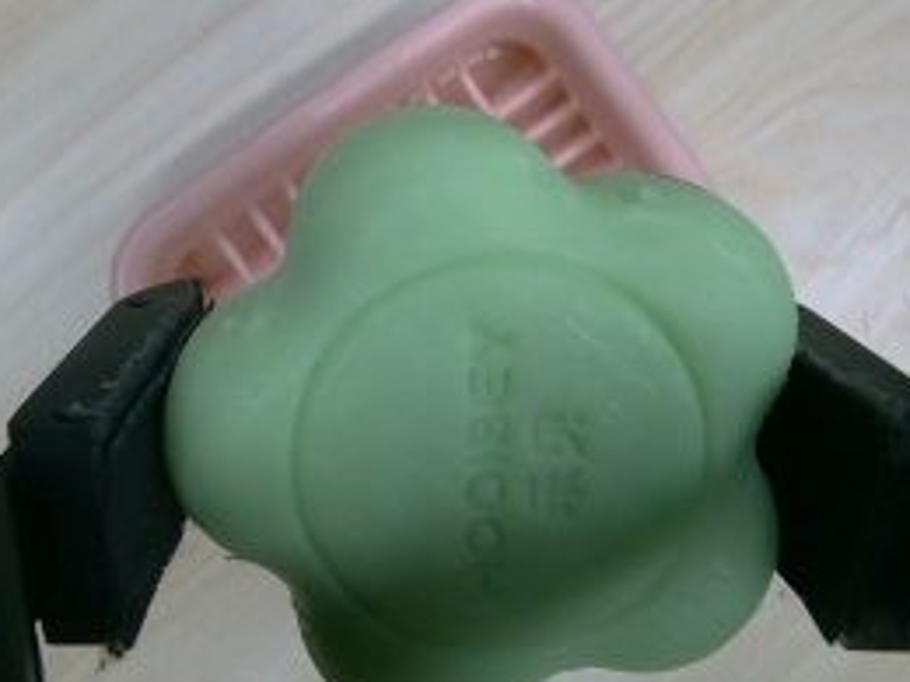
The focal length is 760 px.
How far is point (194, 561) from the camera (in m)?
0.19
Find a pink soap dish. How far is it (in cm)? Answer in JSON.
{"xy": [512, 57], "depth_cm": 18.6}
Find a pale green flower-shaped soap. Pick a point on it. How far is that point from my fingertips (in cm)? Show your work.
Where the fingertips would meet: pixel (450, 334), depth ~ 11.4 cm
Pale green flower-shaped soap: pixel (470, 403), depth ~ 6.9 cm
Forward = object depth - fingertip depth = 6.9 - 11.4 = -4.5 cm
Right of the fingertips ~ -0.2 cm
Down from the fingertips ~ 0.3 cm
Total distance = sqrt(forward**2 + right**2 + down**2) = sqrt((-4.5)**2 + (-0.2)**2 + 0.3**2) = 4.5 cm
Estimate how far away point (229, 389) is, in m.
0.07
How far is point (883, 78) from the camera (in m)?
0.20
